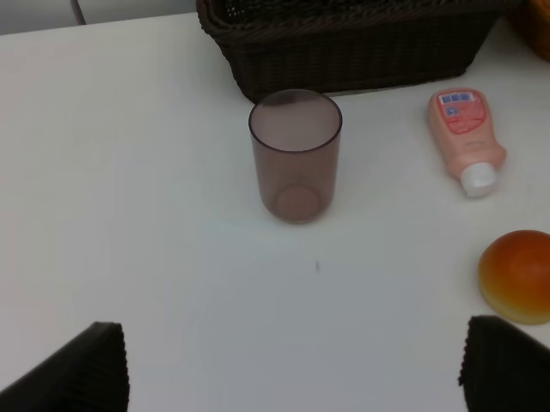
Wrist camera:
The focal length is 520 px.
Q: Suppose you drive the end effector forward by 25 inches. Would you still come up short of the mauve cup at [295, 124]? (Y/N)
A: N
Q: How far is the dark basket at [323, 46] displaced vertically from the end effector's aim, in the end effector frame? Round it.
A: 1 inch up
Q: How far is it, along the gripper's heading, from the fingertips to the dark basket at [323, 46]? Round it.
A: 15 inches
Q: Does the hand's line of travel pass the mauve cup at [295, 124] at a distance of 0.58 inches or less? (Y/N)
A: N
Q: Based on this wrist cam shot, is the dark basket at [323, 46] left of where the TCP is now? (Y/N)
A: N
